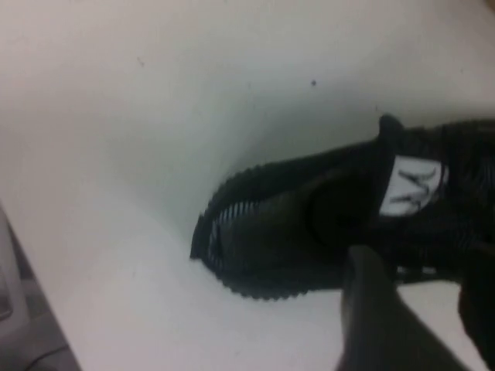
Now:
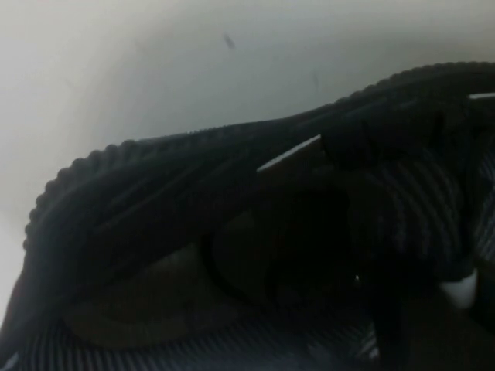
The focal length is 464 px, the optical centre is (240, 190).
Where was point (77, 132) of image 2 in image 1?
[195, 136]
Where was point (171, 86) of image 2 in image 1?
[264, 104]
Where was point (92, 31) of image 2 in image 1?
[211, 67]
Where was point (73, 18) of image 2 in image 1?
[199, 59]
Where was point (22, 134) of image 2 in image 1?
[155, 137]
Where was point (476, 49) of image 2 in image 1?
[491, 79]
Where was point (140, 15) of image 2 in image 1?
[245, 57]
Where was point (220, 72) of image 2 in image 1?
[300, 94]
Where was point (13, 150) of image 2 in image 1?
[148, 148]
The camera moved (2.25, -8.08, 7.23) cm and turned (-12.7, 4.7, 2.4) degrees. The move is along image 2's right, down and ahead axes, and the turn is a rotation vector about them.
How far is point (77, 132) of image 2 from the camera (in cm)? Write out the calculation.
In image 1: (195, 136)
Lens distortion: small
Without the rotation = (195, 136) rotated by (12.7, -4.7, -2.4) degrees = (148, 29)
Disparity in y = 29 − 132 = -103 px
Pixels from centre = 29 − 190 = -161 px
Depth = (focal length × move down − pixels from centre × move ahead) ÷ disparity = (464 × (-8.08) − (-161) × 7.23) ÷ (-103) = (-3749.12 − (-1164.03)) ÷ (-103) = -2585.09 ÷ (-103) = 25.1 cm
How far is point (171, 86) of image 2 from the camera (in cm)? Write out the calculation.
In image 1: (264, 104)
Lens distortion: small
Without the rotation = (264, 104) rotated by (12.7, -4.7, -2.4) degrees = (220, -9)
Disparity in y = -9 − 86 = -95 px
Pixels from centre = -9 − 190 = -199 px
Depth = (focal length × move down − pixels from centre × move ahead) ÷ disparity = (464 × (-8.08) − (-199) × 7.23) ÷ (-95) = (-3749.12 − (-1438.77)) ÷ (-95) = -2310.35 ÷ (-95) = 24.3 cm
